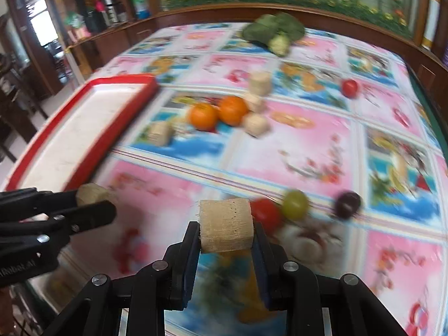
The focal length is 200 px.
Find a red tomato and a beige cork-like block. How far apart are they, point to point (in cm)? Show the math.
Red tomato: pixel (265, 211), depth ~ 14.6 cm
Beige cork-like block: pixel (227, 226), depth ~ 10.4 cm
Difference across the image ~ 2.9 cm
Depth difference = 14.6 - 10.4 = 4.2 cm
Distance = sqrt(difference across the image**2 + depth difference**2) = sqrt(2.9**2 + 4.2**2) = 5.1 cm
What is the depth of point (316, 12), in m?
0.759
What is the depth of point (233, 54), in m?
0.363
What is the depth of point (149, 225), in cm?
17.6
